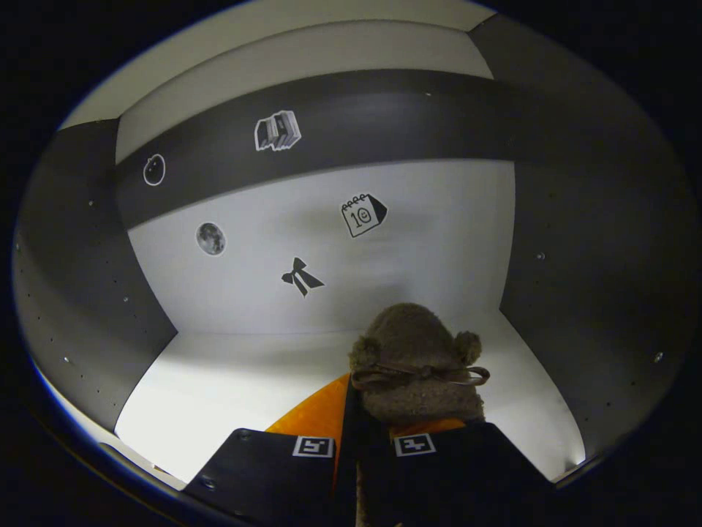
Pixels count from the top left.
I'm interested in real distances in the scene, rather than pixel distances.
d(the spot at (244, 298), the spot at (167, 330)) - 19.0 centimeters
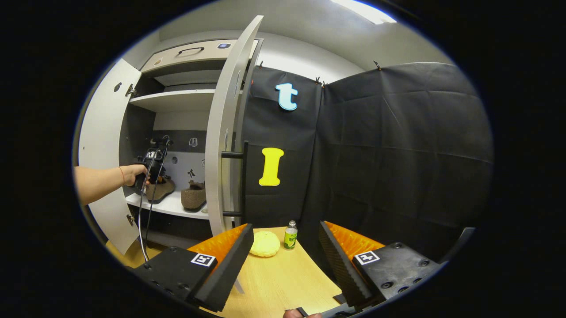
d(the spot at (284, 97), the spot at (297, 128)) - 31.3 centimeters
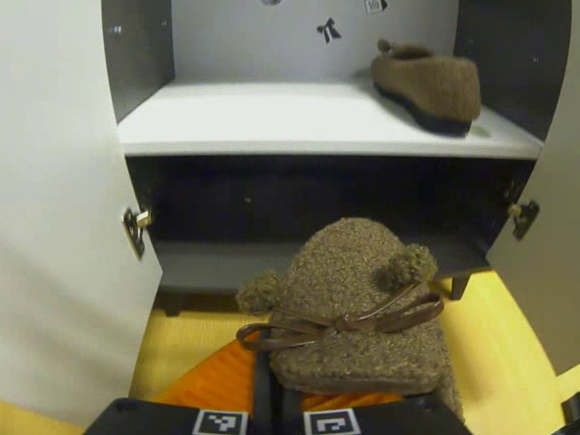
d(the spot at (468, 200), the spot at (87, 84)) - 53.7 centimeters
